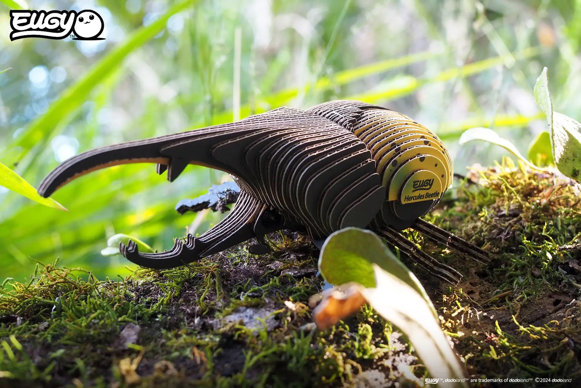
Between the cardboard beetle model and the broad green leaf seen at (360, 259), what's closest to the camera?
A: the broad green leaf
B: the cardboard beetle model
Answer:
A
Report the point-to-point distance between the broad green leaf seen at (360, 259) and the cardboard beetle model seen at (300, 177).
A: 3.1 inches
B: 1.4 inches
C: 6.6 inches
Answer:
B
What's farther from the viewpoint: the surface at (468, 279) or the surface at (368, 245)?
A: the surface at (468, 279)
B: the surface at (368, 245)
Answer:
A
